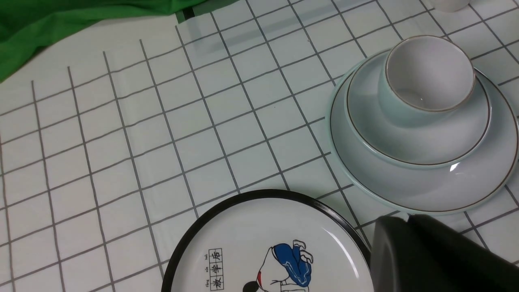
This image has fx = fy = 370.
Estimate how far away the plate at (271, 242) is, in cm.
33.3
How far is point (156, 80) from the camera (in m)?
0.436
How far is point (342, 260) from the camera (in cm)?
33.0
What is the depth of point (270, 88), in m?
0.417
